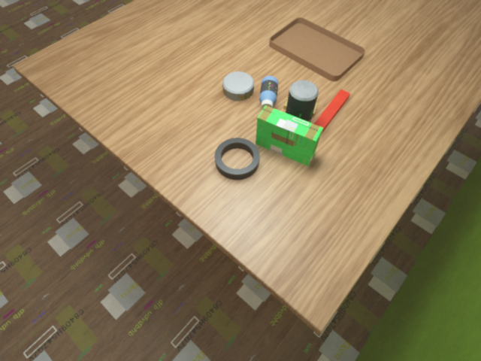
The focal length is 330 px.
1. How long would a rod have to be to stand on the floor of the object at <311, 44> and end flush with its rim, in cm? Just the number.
1.9
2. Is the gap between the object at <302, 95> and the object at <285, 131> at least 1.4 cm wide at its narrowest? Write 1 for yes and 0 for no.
1
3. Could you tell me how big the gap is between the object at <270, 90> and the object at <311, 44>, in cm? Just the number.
12.8
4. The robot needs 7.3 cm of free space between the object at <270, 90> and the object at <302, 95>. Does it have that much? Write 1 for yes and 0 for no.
0
